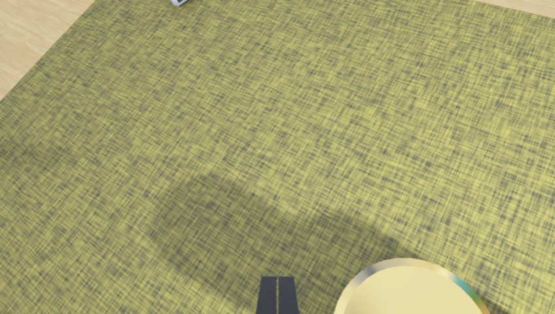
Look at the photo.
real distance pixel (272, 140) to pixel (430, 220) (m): 0.15
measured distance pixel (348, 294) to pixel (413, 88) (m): 0.23
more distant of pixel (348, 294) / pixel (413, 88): pixel (413, 88)
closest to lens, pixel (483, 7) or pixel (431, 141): pixel (431, 141)
